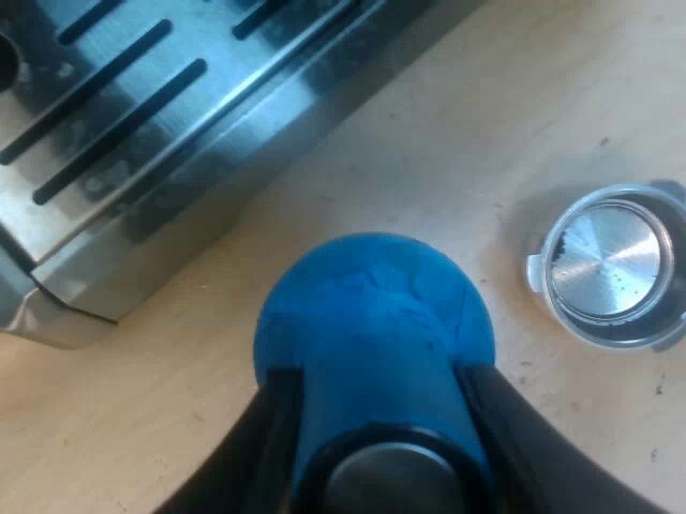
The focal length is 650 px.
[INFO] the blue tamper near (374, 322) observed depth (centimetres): 11
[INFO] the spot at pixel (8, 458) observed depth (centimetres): 25
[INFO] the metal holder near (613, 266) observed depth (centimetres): 25
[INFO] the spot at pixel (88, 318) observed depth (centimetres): 22
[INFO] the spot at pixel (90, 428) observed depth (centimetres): 25
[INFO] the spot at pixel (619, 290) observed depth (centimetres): 25
